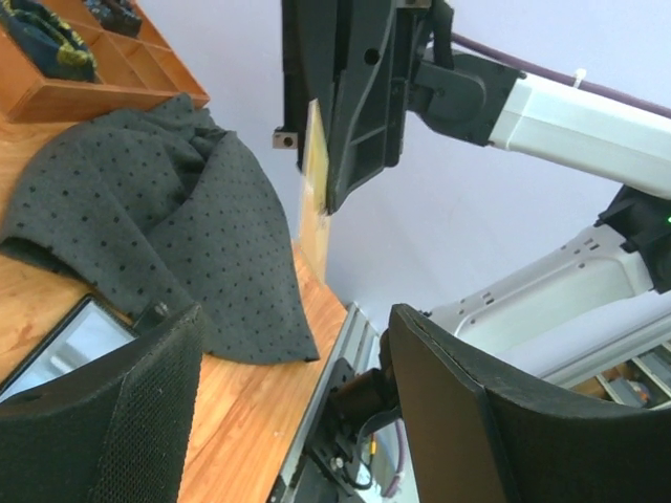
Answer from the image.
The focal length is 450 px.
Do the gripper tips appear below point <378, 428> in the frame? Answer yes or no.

No.

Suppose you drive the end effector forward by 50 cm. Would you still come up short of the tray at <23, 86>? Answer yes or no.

No

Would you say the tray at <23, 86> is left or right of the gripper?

Pretty sure it's left.

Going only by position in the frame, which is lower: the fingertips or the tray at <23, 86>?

The fingertips are lower in the frame.

